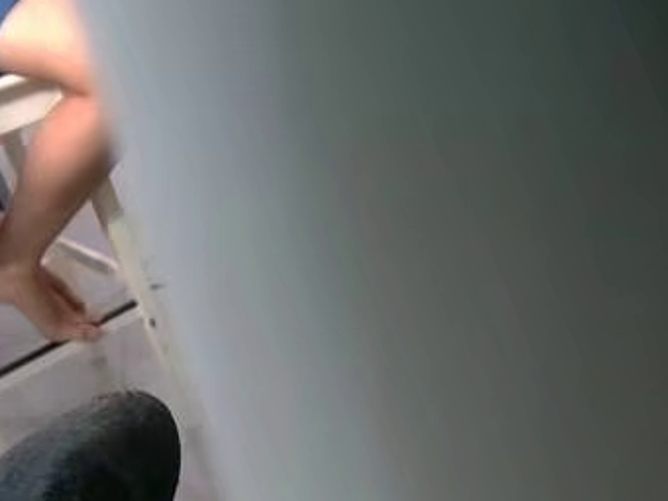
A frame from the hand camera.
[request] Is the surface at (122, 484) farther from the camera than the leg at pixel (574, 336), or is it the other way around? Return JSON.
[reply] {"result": "surface at (122, 484)"}
